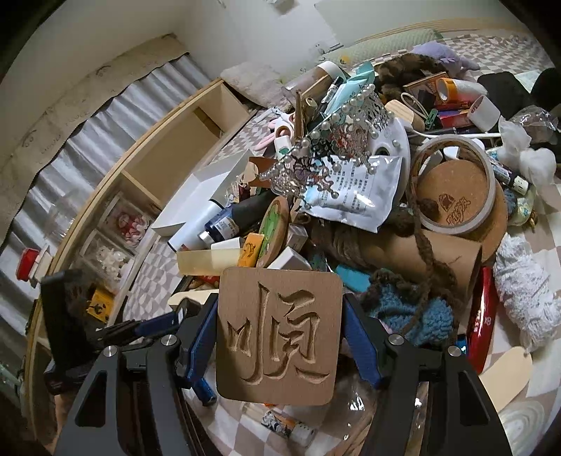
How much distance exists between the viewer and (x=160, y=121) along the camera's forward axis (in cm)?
66.0

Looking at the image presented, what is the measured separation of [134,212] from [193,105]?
0.56 metres

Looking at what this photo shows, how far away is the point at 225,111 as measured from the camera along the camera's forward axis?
101.5cm

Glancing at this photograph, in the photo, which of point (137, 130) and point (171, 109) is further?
point (171, 109)

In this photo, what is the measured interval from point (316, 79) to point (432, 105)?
0.18 m

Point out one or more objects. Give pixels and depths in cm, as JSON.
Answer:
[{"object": "square wooden plaque", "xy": [278, 336], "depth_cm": 9.4}]

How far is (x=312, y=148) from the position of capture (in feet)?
0.48

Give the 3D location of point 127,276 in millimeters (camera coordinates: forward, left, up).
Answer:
(615, 549, -126)

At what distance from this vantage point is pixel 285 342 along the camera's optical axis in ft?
0.31

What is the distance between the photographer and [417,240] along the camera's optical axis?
133 mm

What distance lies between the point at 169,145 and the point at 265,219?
3.124 ft

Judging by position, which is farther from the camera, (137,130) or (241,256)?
(137,130)

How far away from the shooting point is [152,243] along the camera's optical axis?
0.67 m

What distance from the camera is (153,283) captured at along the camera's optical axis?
0.47 meters

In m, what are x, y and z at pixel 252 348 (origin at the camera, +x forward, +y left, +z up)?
(0.092, 0.014, -0.050)

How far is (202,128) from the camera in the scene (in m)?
1.07

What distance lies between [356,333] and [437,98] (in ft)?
1.15

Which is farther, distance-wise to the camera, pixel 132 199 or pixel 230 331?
pixel 132 199
